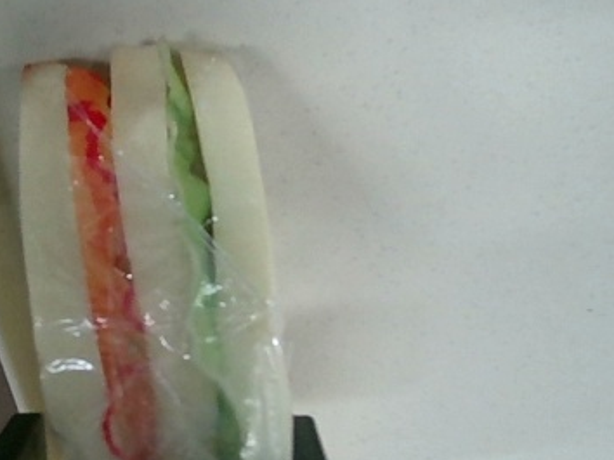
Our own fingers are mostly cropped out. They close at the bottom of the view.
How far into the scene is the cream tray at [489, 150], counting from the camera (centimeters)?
Approximately 17.0 cm
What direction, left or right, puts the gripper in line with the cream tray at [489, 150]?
Right
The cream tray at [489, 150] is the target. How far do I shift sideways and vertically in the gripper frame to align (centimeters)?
Right by 8.2 cm; up by 7.0 cm
